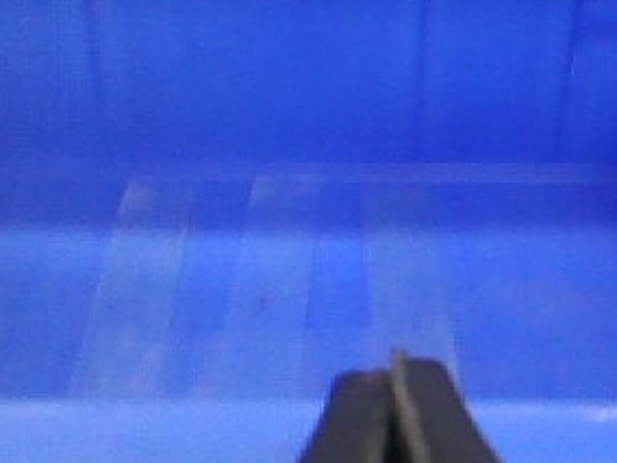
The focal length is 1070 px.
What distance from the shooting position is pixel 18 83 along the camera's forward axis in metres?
0.46

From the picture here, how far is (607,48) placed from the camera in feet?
1.47

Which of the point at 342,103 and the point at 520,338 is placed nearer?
the point at 520,338

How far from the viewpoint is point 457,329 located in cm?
40.8

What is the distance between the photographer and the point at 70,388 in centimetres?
38.8

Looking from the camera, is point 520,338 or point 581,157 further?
point 581,157

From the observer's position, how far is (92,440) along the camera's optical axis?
150 millimetres

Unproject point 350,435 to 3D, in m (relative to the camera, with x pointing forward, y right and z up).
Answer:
(0.097, 0.004, -0.018)

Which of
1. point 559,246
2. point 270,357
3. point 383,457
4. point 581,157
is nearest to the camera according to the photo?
point 383,457

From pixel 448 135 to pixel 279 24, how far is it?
92mm

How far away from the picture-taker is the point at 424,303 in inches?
16.51

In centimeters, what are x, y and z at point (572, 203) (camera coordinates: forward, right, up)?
(46.9, 11.7, 1.2)

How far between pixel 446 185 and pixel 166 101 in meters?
0.13

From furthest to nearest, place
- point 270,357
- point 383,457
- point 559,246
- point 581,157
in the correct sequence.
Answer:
1. point 581,157
2. point 559,246
3. point 270,357
4. point 383,457

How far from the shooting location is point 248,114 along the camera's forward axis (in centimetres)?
46.9

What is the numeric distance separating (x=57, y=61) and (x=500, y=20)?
7.38 inches

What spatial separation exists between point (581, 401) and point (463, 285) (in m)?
0.07

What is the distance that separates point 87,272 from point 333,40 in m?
0.14

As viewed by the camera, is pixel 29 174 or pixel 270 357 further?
pixel 29 174

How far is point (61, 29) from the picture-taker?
44.6 cm

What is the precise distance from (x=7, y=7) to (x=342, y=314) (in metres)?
0.18

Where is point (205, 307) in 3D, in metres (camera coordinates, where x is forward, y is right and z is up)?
(0.419, -0.040, -0.029)

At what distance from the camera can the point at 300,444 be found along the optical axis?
148 mm
